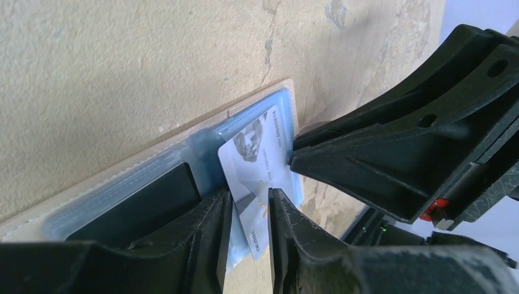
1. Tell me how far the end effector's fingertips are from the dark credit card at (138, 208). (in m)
0.058
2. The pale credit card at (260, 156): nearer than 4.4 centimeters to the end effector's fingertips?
Yes.
